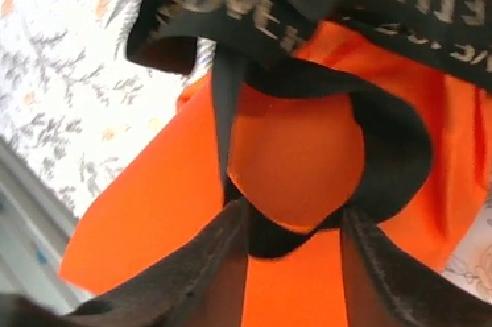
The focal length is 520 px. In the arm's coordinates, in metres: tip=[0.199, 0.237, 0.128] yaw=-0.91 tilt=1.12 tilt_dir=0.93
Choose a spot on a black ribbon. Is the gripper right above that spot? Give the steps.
Black ribbon: at (438, 13)
Where the gripper would land: (411, 229)
Error right in the image ≈ 0.036 m
Error up in the image ≈ 0.068 m
Image right, in the arm's axes = (cos(yaw), sin(yaw)) = (cos(-0.91), sin(-0.91)) = (0.614, -0.790)
Image up, in the arm's axes = (-sin(yaw), cos(yaw)) = (0.790, 0.614)
Move = error right × image right + error up × image up = 0.036 × (0.614, -0.790) + 0.068 × (0.790, 0.614) = (0.076, 0.013) m
Goal = tip + move = (0.199, 0.237) + (0.076, 0.013) = (0.275, 0.250) m
Length of the move = √(0.076² + 0.013²) = 0.077 m
Lined up (within 0.02 m)? 0.077 ≥ 0.02, so no
